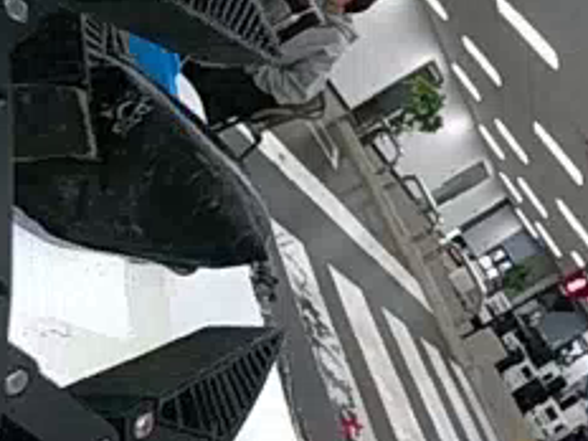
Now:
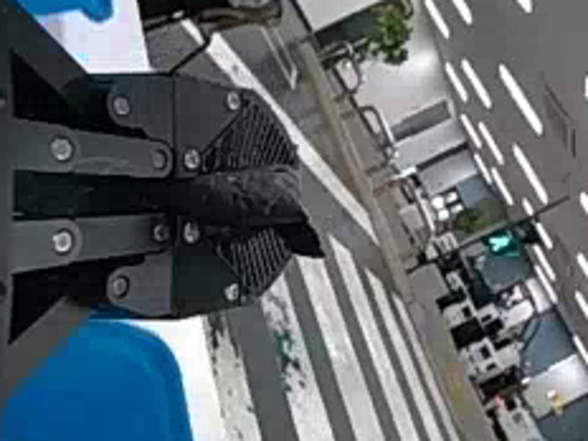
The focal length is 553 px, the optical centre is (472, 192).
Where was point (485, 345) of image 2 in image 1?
[550, 406]
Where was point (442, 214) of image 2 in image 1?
[490, 272]
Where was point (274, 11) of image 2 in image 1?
[318, 104]
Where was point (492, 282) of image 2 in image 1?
[550, 339]
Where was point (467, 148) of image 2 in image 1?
[508, 204]
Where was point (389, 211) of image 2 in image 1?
[439, 277]
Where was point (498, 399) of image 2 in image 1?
out of view
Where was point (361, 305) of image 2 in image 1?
[422, 379]
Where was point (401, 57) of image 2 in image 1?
[436, 124]
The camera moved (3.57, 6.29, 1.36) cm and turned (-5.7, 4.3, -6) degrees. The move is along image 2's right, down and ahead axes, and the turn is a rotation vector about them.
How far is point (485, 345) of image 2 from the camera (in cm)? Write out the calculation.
In image 1: (550, 406)
Lens distortion: small
With the camera's turn undone = (550, 406) rotated by (5.7, -4.3, 6) degrees = (487, 348)
Parallax in y = 348 − 345 = 3 px, too small to triangulate
Estimated depth ≈ 916.7 cm
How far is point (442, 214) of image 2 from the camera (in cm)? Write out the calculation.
In image 1: (490, 272)
Lens distortion: small
With the camera's turn undone = (490, 272) rotated by (5.7, -4.3, 6) degrees = (443, 216)
Parallax in y = 216 − 214 = 2 px, too small to triangulate
Estimated depth ≈ 806.1 cm
